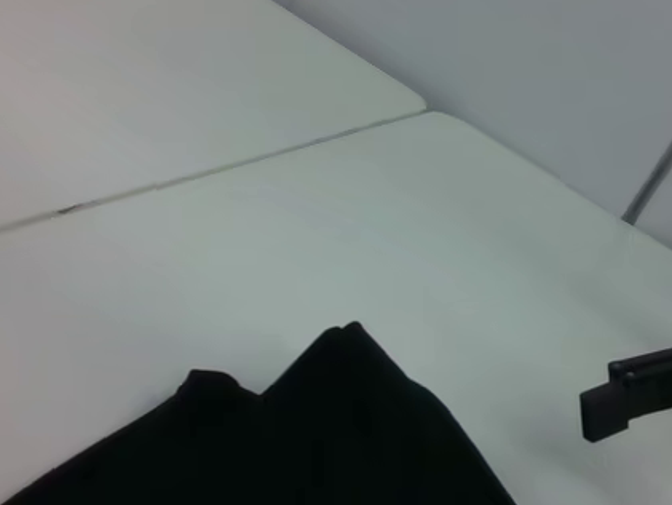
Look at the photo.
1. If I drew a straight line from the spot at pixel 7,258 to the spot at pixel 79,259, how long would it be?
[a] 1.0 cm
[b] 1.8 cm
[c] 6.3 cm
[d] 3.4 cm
[d] 3.4 cm
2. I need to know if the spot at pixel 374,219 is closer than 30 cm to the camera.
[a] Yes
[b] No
[b] No
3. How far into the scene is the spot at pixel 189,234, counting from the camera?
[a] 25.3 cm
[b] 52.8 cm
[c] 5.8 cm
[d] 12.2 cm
[b] 52.8 cm
